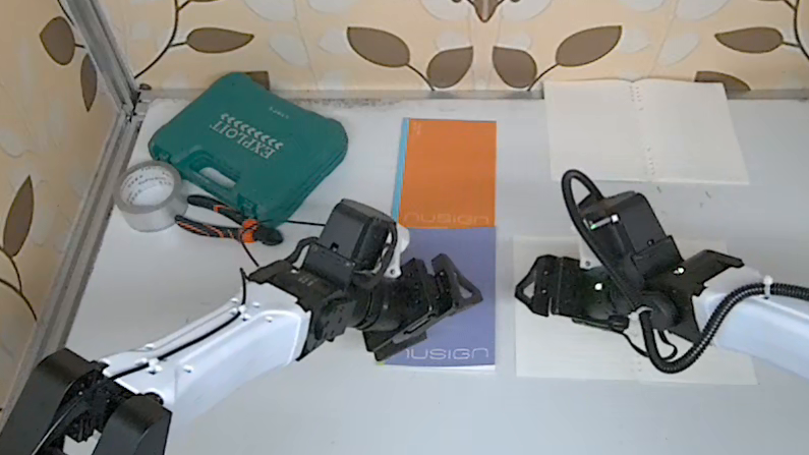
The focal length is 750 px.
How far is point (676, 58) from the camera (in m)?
1.21
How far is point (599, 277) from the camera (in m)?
0.79
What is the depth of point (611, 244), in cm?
73.8
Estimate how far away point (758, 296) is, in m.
0.60
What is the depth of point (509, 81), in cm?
125.9
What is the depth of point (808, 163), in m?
1.14
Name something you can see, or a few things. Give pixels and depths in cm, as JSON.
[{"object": "clear tape roll", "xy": [152, 194], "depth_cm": 110.3}, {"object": "green plastic tool case", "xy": [236, 143], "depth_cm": 110.6}]
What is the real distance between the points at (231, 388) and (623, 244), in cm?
38.5
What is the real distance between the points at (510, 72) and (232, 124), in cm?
45.2
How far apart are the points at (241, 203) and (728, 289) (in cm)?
66.6
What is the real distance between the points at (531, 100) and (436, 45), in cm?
18.6
